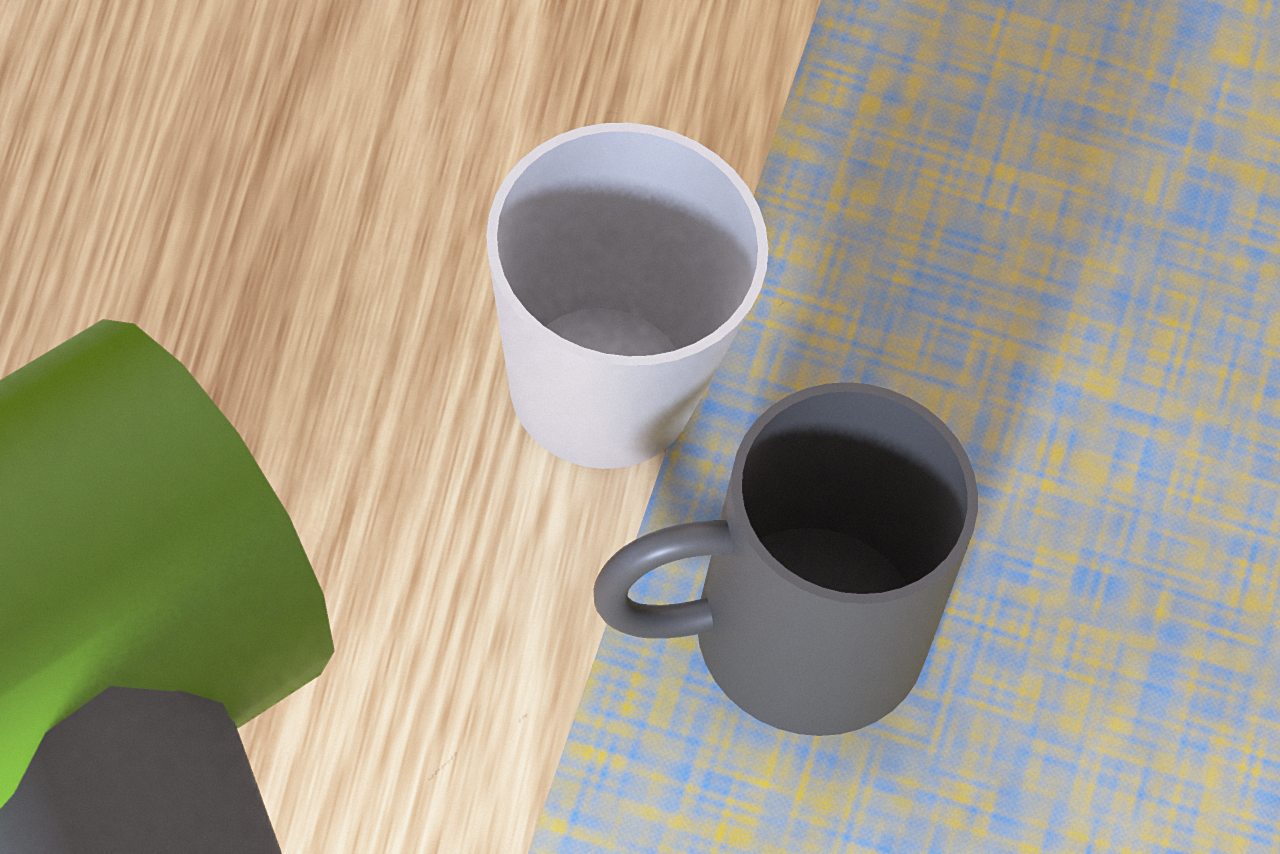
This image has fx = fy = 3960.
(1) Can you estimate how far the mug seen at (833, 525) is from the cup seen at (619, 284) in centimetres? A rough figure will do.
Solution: 10 cm
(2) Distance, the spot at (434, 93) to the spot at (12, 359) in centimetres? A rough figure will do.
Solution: 16 cm
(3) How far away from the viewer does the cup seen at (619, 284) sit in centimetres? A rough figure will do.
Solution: 123 cm
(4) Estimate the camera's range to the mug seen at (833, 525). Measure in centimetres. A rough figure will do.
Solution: 120 cm
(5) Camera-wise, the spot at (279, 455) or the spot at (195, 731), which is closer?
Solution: the spot at (195, 731)
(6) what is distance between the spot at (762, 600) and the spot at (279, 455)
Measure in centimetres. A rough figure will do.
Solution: 17 cm
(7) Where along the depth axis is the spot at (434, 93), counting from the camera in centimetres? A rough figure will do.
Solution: 127 cm
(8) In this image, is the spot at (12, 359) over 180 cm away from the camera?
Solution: nope
